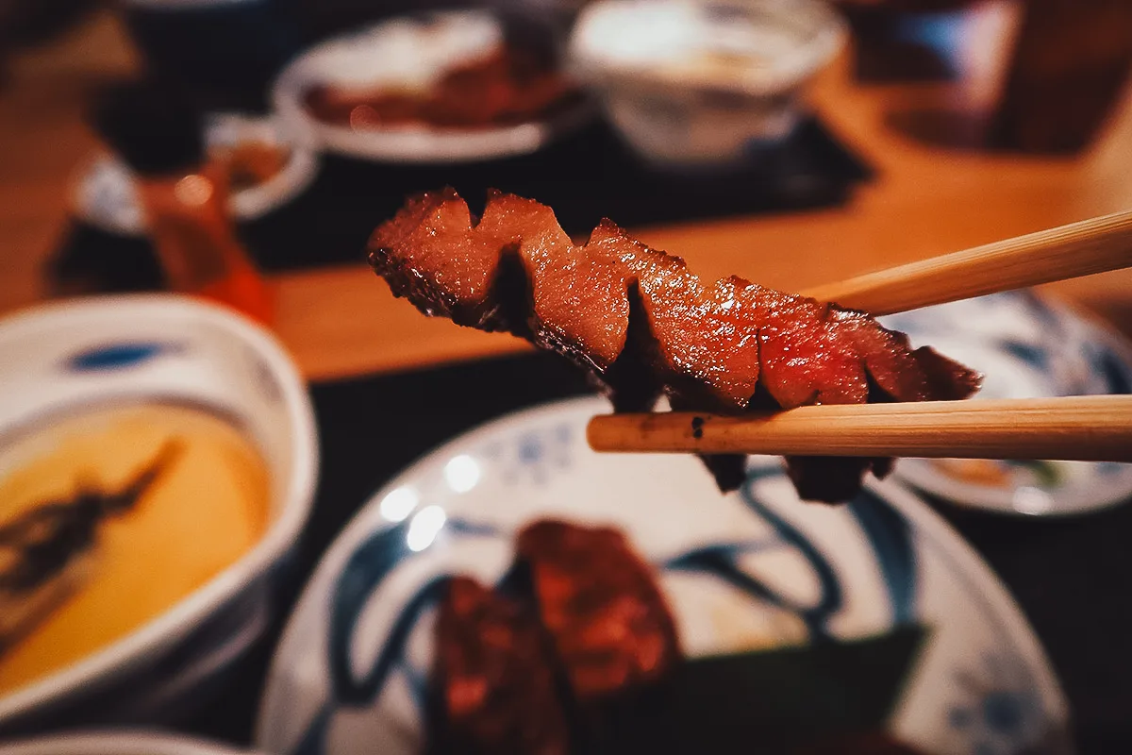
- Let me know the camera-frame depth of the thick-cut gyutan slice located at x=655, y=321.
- About 5.0 inches.
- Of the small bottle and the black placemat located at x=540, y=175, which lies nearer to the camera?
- The small bottle.
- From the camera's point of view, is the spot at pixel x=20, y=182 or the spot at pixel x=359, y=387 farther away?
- The spot at pixel x=20, y=182.
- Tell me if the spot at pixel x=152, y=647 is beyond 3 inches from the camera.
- Yes.
